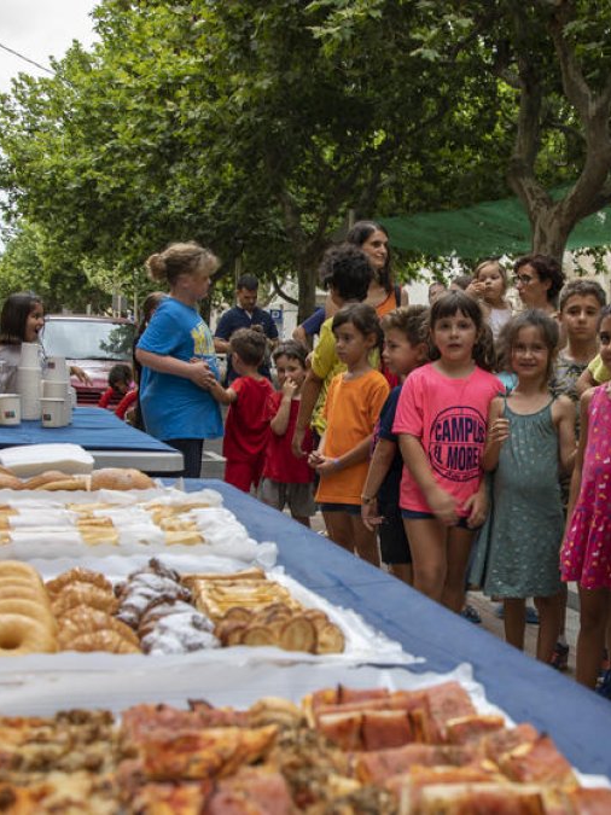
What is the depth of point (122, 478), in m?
3.186
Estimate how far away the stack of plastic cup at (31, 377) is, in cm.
482.0
